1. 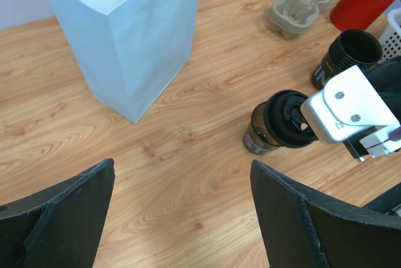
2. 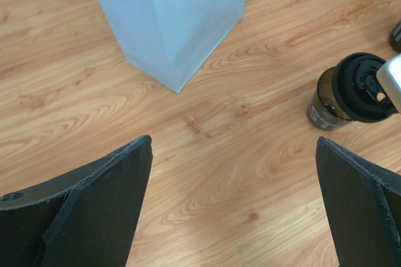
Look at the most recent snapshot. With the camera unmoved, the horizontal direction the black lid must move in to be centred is left.
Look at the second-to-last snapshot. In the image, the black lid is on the right.
